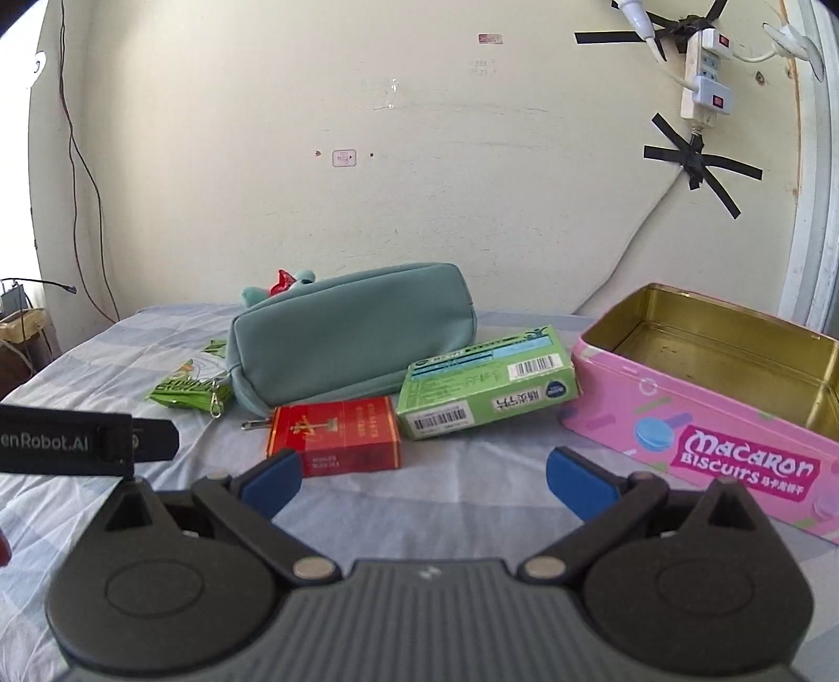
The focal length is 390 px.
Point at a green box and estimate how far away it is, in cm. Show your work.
Position in the image: (488, 389)
Endpoints: (396, 406), (571, 360)
Size in pixels = sqrt((571 - 396)^2 + (406 - 360)^2) = 181 px
Actual size ≈ 12.7 cm
Depth = focal length * actual size / size in pixels = 390 * 12.7 / 181 = 27.4 cm
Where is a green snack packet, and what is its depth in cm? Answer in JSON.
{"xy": [186, 389], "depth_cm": 29.4}
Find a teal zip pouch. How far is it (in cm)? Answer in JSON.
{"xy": [352, 336], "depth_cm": 32.2}
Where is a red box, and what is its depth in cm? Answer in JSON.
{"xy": [336, 428], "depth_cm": 25.8}
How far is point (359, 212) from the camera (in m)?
0.512
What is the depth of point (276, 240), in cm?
54.1
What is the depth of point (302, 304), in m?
0.298
